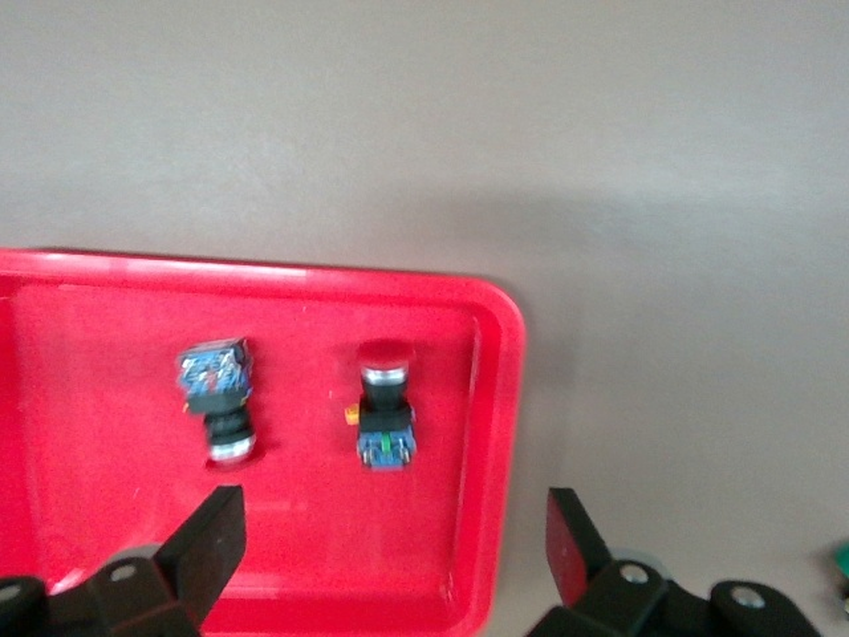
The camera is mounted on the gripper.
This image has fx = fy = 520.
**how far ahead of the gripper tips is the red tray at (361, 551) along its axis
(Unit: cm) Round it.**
19 cm

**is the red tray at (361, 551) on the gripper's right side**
no

